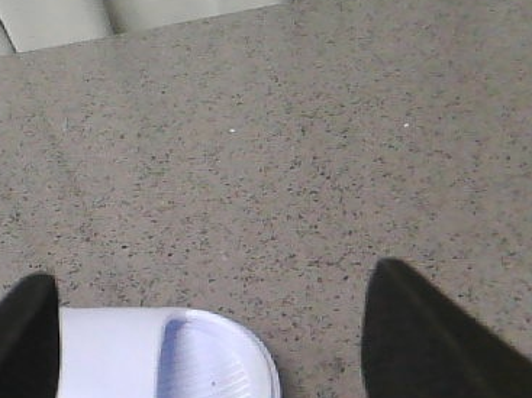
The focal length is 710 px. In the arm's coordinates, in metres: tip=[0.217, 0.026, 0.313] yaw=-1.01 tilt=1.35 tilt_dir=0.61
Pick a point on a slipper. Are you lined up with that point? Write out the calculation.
Slipper: at (168, 392)
Where the gripper would land if it went straight down: below the picture
Error right in the picture ≈ -0.064 m
Error up in the picture ≈ 0.113 m
Picture right, in the arm's axes = (cos(yaw), sin(yaw)) = (cos(-1.01), sin(-1.01)) = (0.532, -0.847)
Picture up, in the arm's axes = (-sin(yaw), cos(yaw)) = (0.847, 0.532)
Move = error right · picture right + error up · picture up = -0.064 · (0.532, -0.847) + 0.113 · (0.847, 0.532) = (0.062, 0.114) m
New position = tip + move = (0.217, 0.026) + (0.062, 0.114) = (0.279, 0.140) m
Length of the move = √(0.062² + 0.114²) = 0.130 m
Lined up (within 0.02 m)? 0.130 ≥ 0.02, so no
